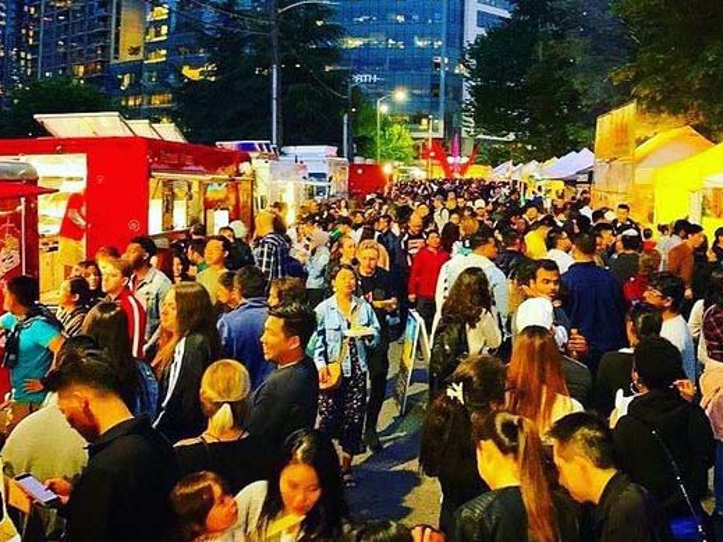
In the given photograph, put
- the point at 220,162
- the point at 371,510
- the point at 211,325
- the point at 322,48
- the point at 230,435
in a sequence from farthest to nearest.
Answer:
the point at 322,48 > the point at 220,162 > the point at 371,510 > the point at 211,325 > the point at 230,435

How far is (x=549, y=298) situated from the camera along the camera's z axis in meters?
6.60

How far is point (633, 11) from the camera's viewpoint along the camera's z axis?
64.7 feet

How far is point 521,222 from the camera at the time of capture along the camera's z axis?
50.3 feet

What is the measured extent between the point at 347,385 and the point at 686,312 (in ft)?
14.7

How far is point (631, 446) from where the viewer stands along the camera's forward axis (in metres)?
4.08

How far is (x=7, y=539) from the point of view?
20.2 ft

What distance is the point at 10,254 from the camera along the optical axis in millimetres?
9657

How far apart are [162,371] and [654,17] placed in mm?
16982

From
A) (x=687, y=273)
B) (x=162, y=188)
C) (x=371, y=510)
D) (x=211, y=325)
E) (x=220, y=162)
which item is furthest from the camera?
(x=220, y=162)

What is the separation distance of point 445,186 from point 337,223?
170 feet

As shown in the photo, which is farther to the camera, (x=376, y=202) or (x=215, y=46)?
(x=215, y=46)

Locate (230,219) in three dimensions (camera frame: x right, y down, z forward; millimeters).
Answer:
(-2764, -1090, 20331)

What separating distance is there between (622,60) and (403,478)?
1147 inches

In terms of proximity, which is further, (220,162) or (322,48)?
(322,48)

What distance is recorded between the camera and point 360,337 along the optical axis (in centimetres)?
700

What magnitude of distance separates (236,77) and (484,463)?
169ft

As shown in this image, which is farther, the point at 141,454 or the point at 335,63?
the point at 335,63

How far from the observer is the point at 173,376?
5368 millimetres

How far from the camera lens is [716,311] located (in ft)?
20.7

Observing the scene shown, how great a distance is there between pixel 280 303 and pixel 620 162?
17827mm

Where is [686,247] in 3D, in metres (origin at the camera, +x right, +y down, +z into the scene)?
(3.34, -0.24, 9.70)

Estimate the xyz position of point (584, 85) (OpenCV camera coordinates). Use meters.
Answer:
(8.14, -6.77, 34.55)
